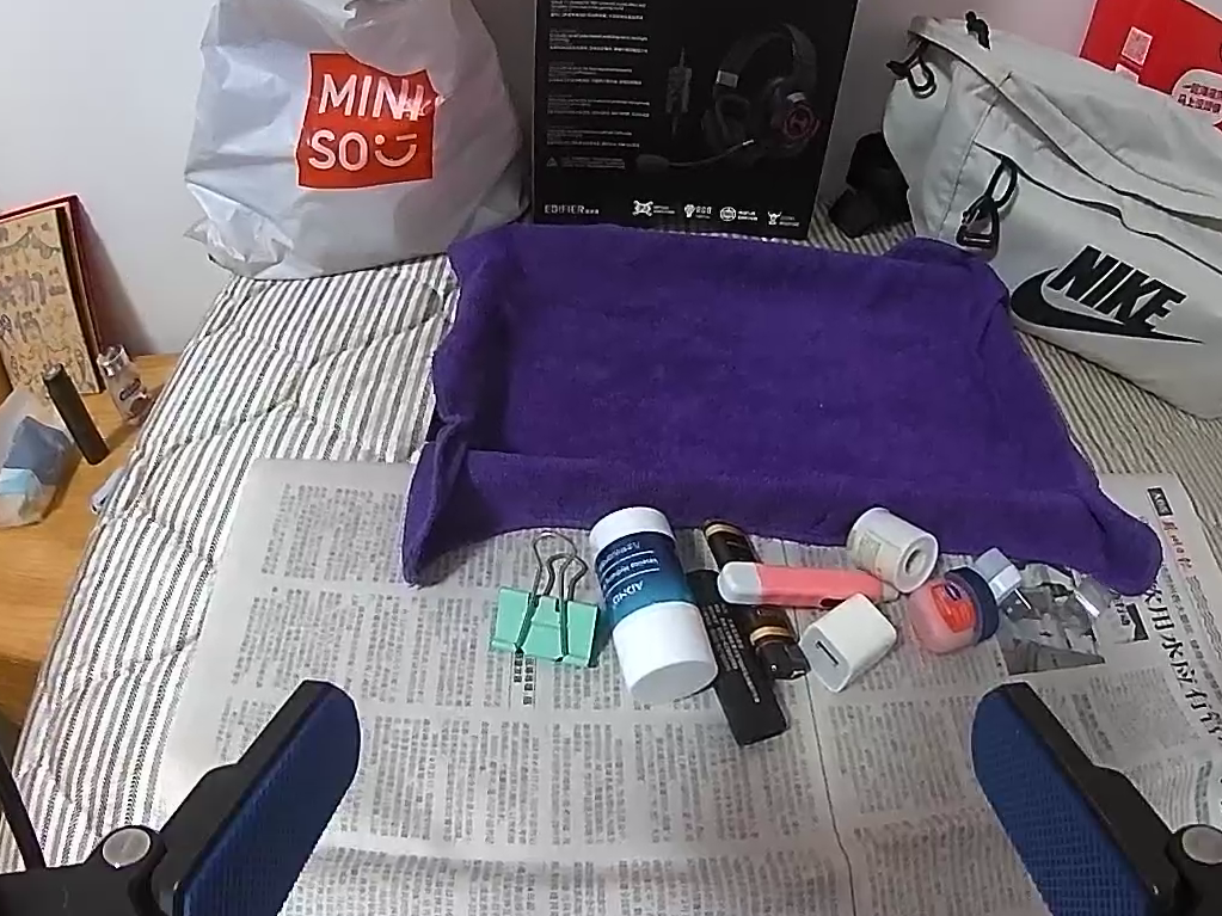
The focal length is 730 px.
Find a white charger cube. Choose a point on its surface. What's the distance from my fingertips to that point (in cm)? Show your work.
Where the fingertips would meet: pixel (667, 669), depth ≈ 13.1 cm
White charger cube: pixel (847, 640), depth ≈ 28.4 cm
Ahead = object depth - fingertip depth = 28.4 - 13.1 = 15.3 cm
Right of the fingertips ≈ 7.2 cm
Down from the fingertips ≈ 3.0 cm
Total distance = √(ahead² + right² + down²) = √(15.3² + 7.2² + 3.0²) = 17.2 cm
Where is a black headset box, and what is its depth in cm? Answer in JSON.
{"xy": [692, 80], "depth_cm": 44.1}
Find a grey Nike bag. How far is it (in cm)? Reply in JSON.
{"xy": [1122, 235], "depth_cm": 40.7}
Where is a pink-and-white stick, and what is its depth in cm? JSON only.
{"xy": [792, 582], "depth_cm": 30.3}
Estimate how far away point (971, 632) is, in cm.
30.1
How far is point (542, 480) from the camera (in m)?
0.318
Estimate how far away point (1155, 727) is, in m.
0.279
